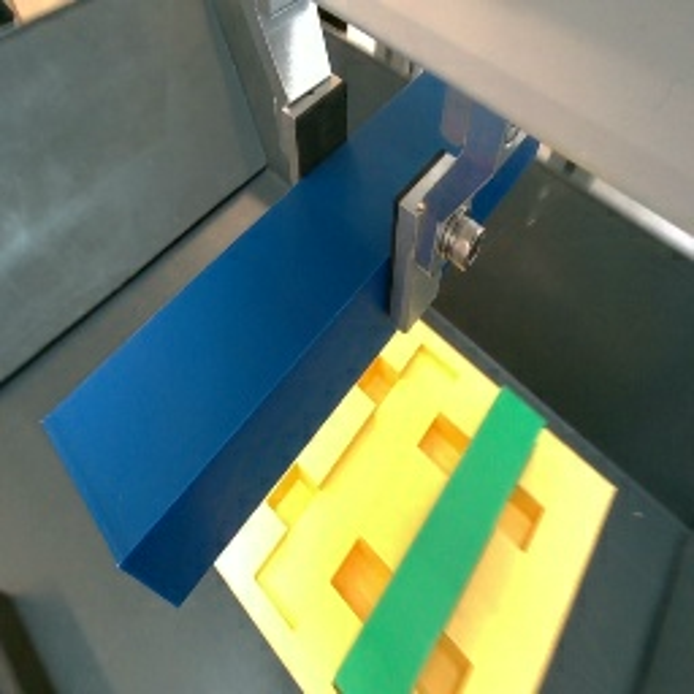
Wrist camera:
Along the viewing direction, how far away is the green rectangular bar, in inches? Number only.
9.7
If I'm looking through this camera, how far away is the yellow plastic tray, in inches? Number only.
11.9
